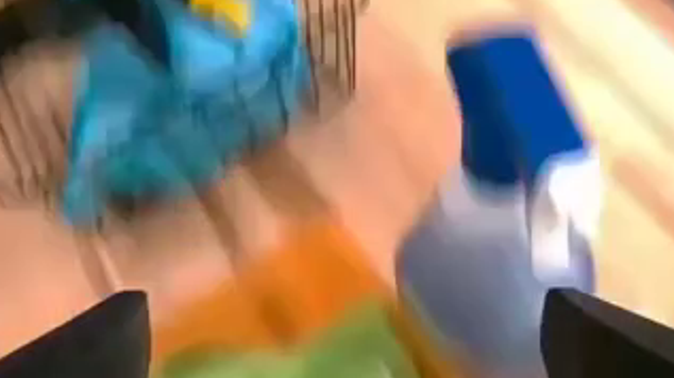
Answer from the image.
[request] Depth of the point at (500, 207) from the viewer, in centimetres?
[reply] 27.2 centimetres
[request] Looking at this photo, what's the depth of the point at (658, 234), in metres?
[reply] 0.477 metres
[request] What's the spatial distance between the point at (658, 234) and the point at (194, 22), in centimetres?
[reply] 34.6 centimetres
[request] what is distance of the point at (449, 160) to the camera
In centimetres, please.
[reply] 53.2 centimetres
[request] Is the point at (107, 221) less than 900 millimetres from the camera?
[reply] yes
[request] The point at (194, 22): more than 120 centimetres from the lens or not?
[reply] no
